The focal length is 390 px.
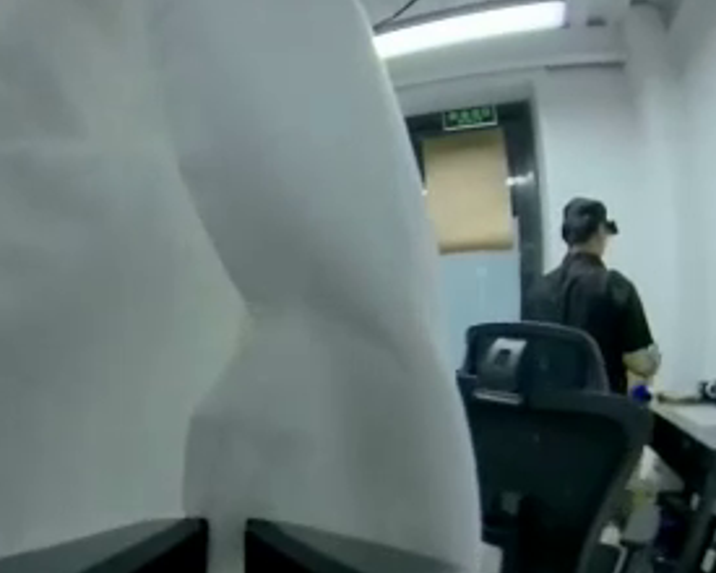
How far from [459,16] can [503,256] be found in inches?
61.83

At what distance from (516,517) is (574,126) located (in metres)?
2.31

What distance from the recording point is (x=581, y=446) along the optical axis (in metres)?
0.70

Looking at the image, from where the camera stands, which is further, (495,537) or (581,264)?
(581,264)

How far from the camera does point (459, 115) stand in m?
2.61

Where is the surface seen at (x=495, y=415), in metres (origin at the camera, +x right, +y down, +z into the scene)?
(0.296, 0.259, 0.817)

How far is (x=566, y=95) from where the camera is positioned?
236.7cm

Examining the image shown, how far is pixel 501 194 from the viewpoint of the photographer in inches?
109.79

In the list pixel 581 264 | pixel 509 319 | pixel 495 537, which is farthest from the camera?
pixel 509 319

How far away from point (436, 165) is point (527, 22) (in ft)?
4.37

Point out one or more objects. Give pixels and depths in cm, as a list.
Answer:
- person (592,295): 148.5 cm

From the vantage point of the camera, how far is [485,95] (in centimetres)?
266.0

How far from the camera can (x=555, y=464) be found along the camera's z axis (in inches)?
29.39

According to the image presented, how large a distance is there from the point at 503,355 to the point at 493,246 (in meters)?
2.17

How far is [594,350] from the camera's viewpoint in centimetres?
75.7

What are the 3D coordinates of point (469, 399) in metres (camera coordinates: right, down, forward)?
(0.241, 0.231, 0.832)

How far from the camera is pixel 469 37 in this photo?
5.756ft

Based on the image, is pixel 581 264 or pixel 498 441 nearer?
pixel 498 441
